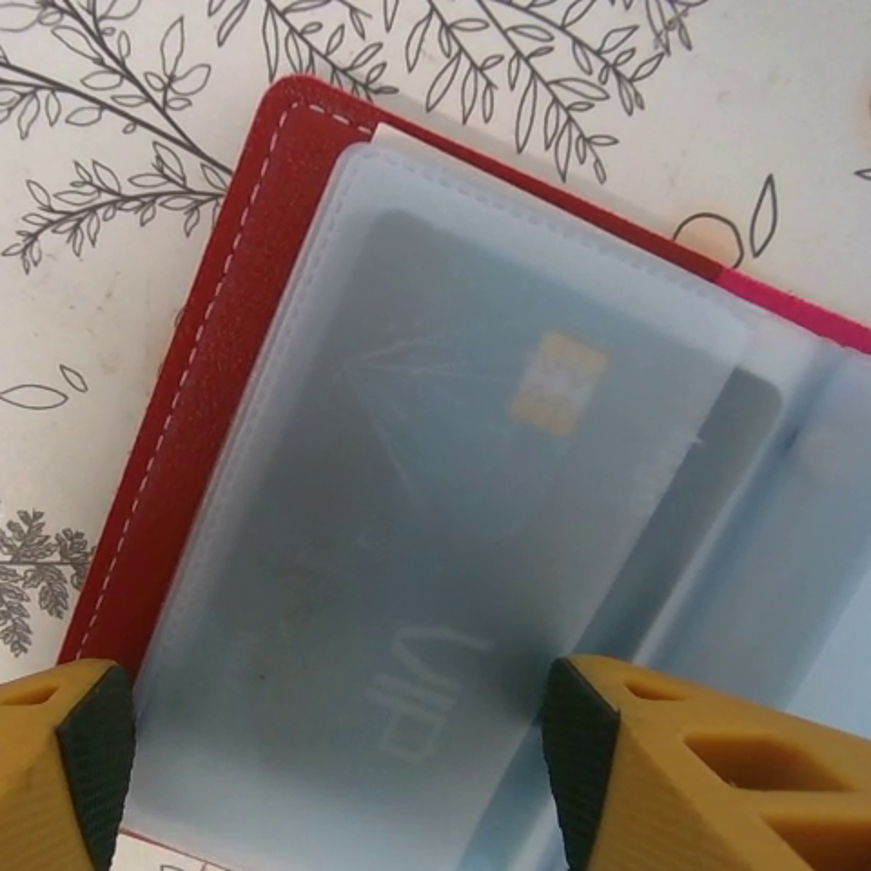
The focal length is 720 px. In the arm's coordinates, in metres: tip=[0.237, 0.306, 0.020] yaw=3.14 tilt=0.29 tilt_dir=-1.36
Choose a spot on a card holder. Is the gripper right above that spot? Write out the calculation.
Card holder: pixel (521, 445)
Where the gripper would land: (340, 694)
Error right in the picture ≈ 0.022 m
Error up in the picture ≈ 0.033 m
Picture right, in the arm's axes = (cos(yaw), sin(yaw)) = (cos(3.14), sin(3.14)) = (-1.000, 0.002)
Picture up, in the arm's axes = (-sin(yaw), cos(yaw)) = (-0.002, -1.000)
Move = error right × picture right + error up × picture up = 0.022 × (-1.000, 0.002) + 0.033 × (-0.002, -1.000) = (-0.022, -0.033) m
Goal = tip + move = (0.237, 0.306) + (-0.022, -0.033) = (0.215, 0.273) m
Length of the move = √((-0.022)² + (-0.033)²) = 0.040 m
Lined up (within 0.02 m)? 0.040 ≥ 0.02, so no
